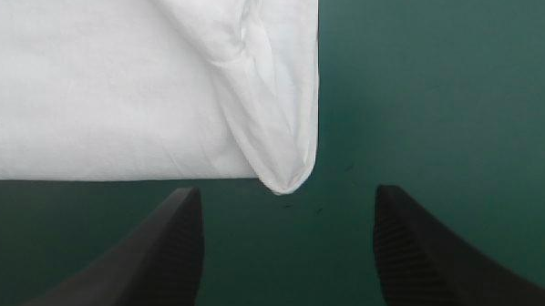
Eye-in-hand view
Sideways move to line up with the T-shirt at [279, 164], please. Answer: 0.1 cm left
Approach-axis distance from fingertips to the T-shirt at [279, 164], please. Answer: ~13.0 cm
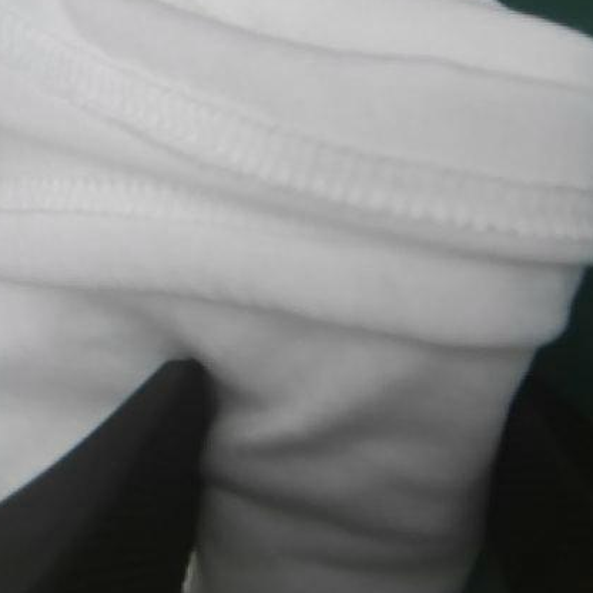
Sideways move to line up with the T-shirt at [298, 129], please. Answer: 0.5 cm left
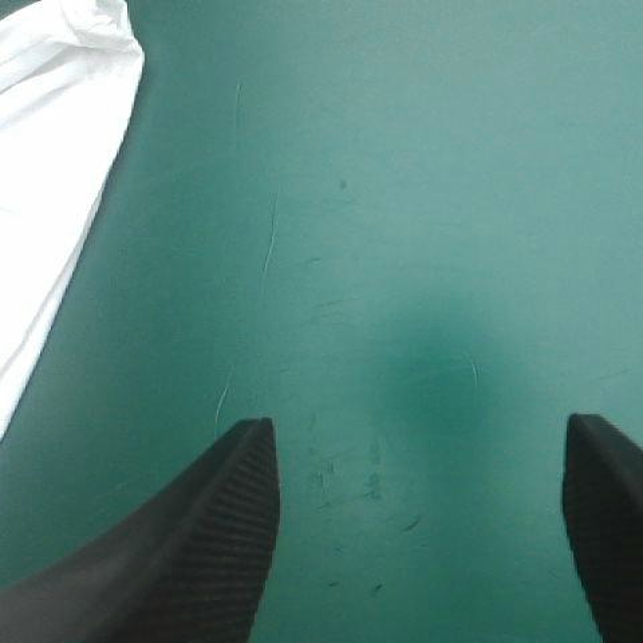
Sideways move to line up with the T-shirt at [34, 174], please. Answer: 17.2 cm left
